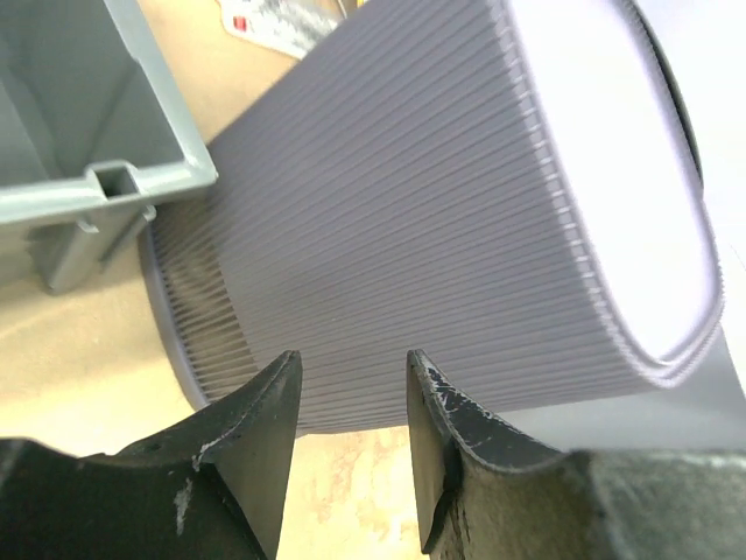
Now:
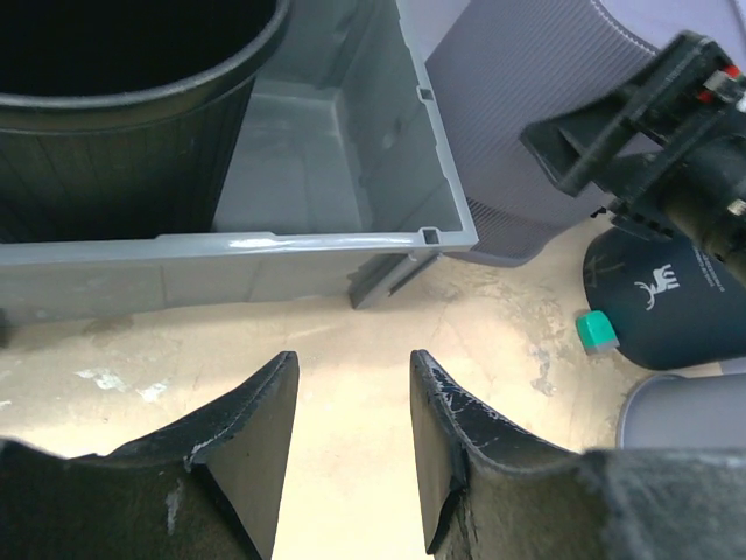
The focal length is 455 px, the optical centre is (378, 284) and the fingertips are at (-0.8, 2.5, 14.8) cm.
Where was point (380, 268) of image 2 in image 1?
[57, 240]
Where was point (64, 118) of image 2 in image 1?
out of view
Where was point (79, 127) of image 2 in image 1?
out of view
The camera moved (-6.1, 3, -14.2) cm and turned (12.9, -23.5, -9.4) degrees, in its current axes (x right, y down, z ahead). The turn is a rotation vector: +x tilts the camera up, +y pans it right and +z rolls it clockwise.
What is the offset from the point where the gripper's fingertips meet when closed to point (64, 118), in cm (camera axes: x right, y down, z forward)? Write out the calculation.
Match in image 1: out of view, so can't triangulate
Estimated depth: about 17.3 cm
Right of the camera: about -12.1 cm
Down from the camera: about -6.4 cm
Offset = (right, down, depth) - fingertips = (-12.1, -6.4, 17.3) - (-0.8, 2.5, 14.8) = (-11.3, -8.9, 2.5) cm
Would the fingertips close on that exact spot? no
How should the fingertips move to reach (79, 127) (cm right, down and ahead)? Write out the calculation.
Match in image 1: out of view, so can't triangulate
Estimated depth: about 17.9 cm
Right of the camera = (x - centre x) * depth / focal length = (79 - 378) * 17.9 / 455 = -11.8 cm
Down from the camera = (y - centre y) * depth / focal length = (127 - 284) * 17.9 / 455 = -6.2 cm
Offset = (right, down, depth) - fingertips = (-11.8, -6.2, 17.9) - (-0.8, 2.5, 14.8) = (-11.0, -8.7, 3.1) cm
Would the fingertips close on that exact spot? no
